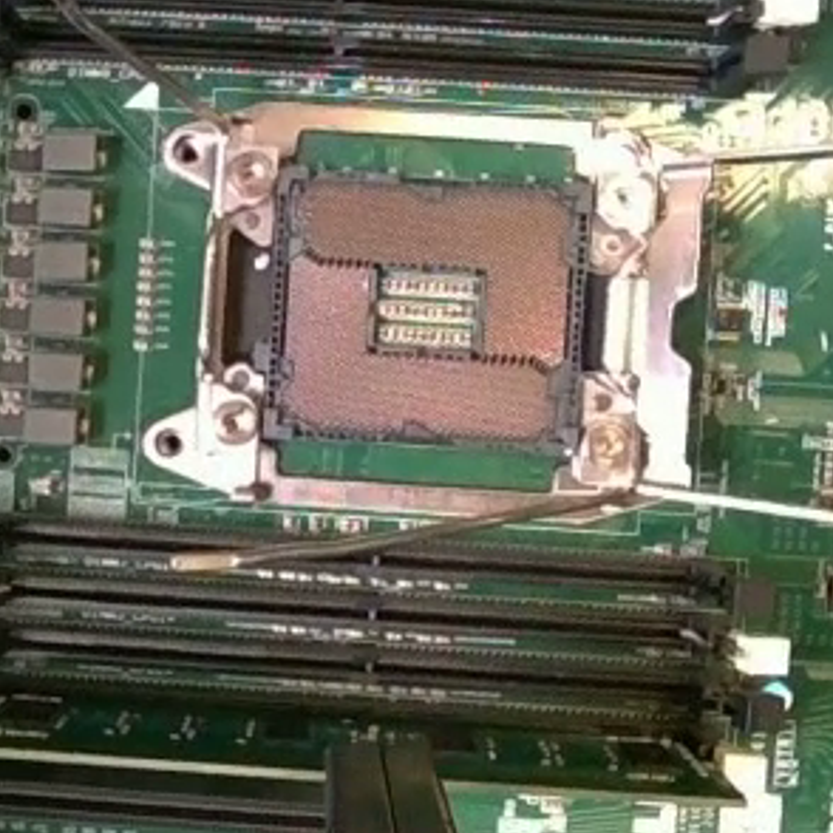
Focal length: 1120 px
Query: Estimate the CPU socket located at x=434, y=330's real width, not how big it looks in the image.
Result: about 0.09 meters
Query: Can you tell how far the CPU socket located at x=434, y=330 is from the camera?
Result: about 0.21 meters
